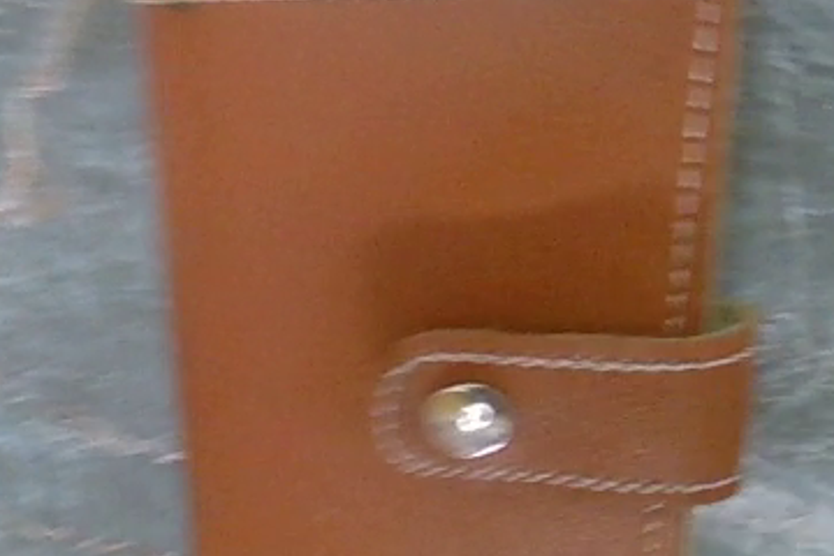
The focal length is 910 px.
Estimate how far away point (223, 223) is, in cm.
12.1
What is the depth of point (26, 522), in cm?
18.1
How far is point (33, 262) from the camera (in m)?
0.159
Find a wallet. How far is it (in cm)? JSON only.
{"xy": [466, 374], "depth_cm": 10.8}
